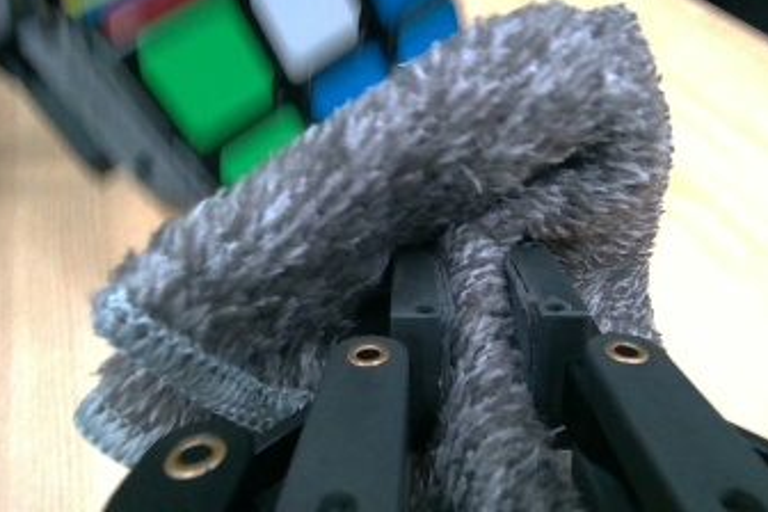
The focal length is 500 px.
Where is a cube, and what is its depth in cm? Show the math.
Location: (250, 42)
Endpoints: (161, 102), (256, 39)
Apparent size = √((256 - 161)² + (102 - 39)²) = 114 px
Real size ≈ 2.5 cm
Distance from the camera = focal length · real size / apparent size = 500 · 2.5 / 114 = 11.0 cm
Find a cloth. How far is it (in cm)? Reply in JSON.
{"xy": [421, 227], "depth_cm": 9.2}
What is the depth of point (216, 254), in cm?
7.8
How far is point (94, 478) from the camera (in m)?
0.163
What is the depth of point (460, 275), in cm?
9.0
